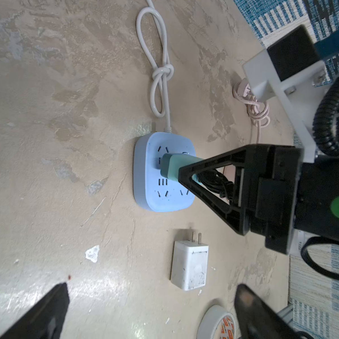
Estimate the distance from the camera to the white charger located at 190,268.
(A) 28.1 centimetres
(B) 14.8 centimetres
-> (A) 28.1 centimetres
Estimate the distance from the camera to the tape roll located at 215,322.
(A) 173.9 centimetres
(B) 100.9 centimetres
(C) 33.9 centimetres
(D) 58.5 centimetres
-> (C) 33.9 centimetres
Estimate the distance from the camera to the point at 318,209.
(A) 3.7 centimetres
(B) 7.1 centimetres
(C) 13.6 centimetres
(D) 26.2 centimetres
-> (C) 13.6 centimetres
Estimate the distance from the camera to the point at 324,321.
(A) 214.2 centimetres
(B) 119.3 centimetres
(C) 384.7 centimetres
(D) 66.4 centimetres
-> (D) 66.4 centimetres
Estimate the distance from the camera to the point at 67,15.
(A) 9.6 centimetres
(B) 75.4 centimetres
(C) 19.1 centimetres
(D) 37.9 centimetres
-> (C) 19.1 centimetres
